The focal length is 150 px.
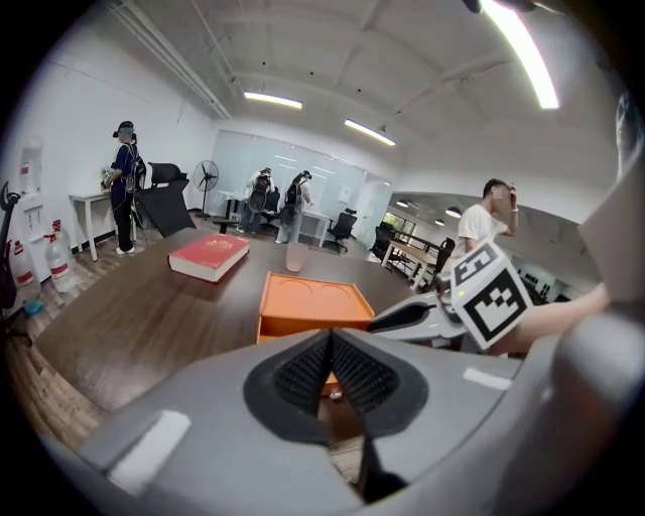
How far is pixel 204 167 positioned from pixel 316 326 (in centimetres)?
456.6

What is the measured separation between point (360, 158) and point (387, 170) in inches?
35.41

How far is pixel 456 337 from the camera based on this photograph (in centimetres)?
11.2

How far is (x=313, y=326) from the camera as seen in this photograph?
28.2 cm

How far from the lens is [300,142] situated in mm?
3356

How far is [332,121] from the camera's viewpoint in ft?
10.472

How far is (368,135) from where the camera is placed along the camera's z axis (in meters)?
3.433

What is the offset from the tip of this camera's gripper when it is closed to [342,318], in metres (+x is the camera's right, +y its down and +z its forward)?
(0.028, 0.074, 0.185)

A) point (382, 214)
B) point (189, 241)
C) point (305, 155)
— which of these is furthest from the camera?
point (382, 214)

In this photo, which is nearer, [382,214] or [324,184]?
[324,184]

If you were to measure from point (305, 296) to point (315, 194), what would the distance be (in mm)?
3981

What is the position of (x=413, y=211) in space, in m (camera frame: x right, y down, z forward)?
(3.002, -1.538, 4.578)

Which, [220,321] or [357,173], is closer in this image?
[220,321]

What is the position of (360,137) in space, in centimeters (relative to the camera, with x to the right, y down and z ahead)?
(96.9, -324.0, 344.4)

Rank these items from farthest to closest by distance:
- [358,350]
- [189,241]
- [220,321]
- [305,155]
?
[305,155] > [189,241] > [220,321] > [358,350]

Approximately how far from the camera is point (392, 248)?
2779mm

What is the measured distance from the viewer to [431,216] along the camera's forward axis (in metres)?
4.127

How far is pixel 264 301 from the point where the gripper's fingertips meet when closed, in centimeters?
19.6

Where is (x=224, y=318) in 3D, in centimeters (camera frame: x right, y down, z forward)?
(-21.3, 13.3, 27.5)

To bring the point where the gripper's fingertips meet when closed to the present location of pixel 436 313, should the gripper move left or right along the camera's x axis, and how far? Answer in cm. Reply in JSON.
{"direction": "right", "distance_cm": 12.3}

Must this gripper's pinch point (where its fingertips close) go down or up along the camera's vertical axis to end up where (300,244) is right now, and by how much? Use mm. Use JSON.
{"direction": "up", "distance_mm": 102}

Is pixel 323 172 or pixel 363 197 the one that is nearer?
pixel 323 172

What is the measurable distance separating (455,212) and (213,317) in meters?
4.881

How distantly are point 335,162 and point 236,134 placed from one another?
2746 mm

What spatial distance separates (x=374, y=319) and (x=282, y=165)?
4277mm

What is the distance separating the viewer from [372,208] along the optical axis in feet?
14.626

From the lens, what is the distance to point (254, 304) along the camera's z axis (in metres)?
0.347
